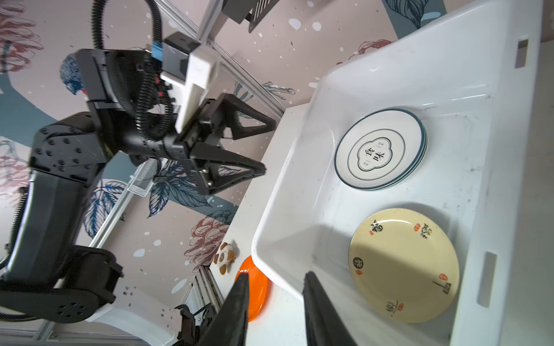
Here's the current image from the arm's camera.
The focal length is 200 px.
1. What's the along-axis gap between the gripper tips and the white plate at (379, 150)? (Unit: inches)
In the pointing direction, the distance still to close between the jaws and the white plate at (379, 150) is 12.5 in.
2. How far are the tips of the gripper jaws from the cream plate at (402, 260)? (Unit: inches)
Measured from the fingertips, the cream plate at (402, 260) is 11.6 in away.
